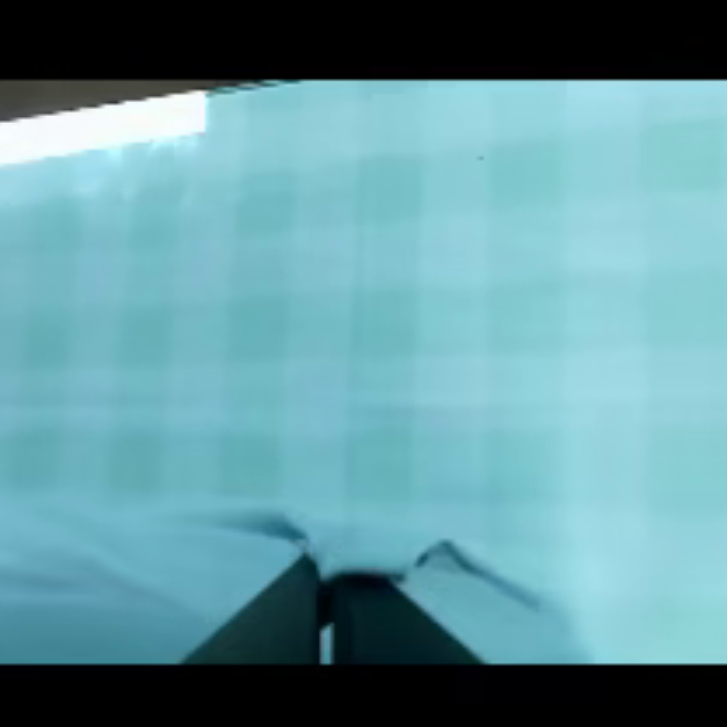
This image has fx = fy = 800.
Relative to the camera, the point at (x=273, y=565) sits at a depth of 43.9cm.
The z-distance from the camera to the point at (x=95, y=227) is 54.4cm.
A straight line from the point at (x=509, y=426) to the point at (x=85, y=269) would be 30.4cm long.
